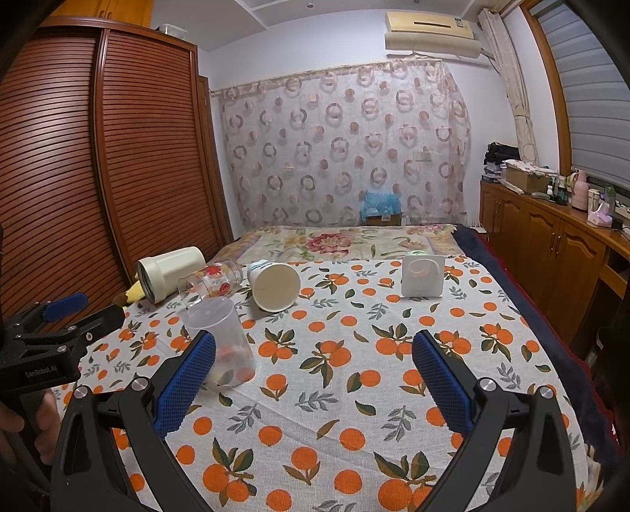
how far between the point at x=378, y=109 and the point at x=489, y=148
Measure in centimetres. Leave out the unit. 106.2
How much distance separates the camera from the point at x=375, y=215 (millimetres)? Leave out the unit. 2008
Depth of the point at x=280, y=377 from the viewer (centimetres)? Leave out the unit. 23.2
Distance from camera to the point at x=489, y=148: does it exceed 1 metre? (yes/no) yes
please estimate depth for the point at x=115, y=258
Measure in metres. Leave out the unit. 0.756
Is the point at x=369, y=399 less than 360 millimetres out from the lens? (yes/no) yes
